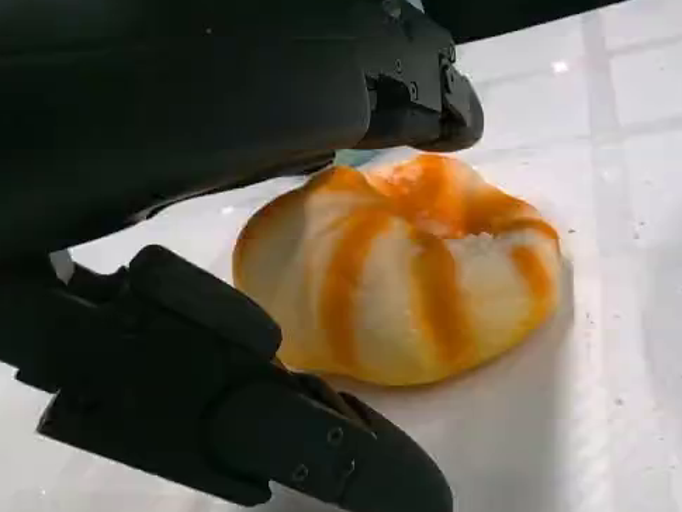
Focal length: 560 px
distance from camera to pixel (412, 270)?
approximately 0.149 m
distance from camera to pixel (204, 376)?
approximately 0.089 m
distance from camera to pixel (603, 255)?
approximately 0.177 m
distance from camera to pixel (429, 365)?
approximately 0.148 m
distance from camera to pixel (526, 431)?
approximately 0.137 m
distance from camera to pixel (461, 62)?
approximately 0.379 m
